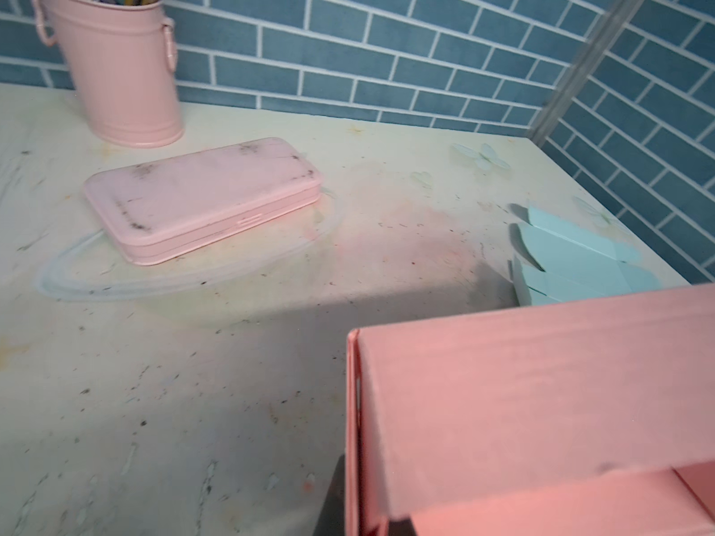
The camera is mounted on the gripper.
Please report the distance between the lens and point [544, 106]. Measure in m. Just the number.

0.728

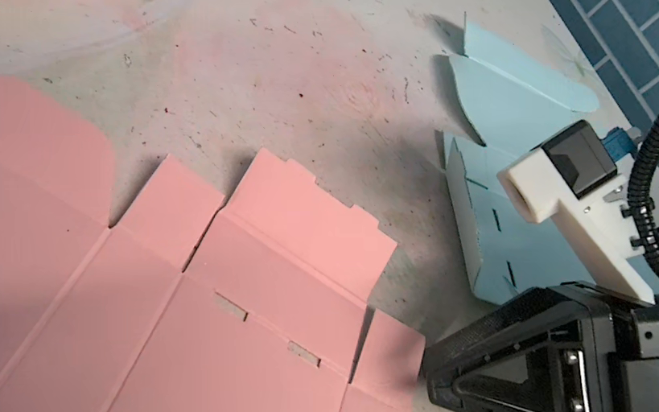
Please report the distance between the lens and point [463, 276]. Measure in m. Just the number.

0.379

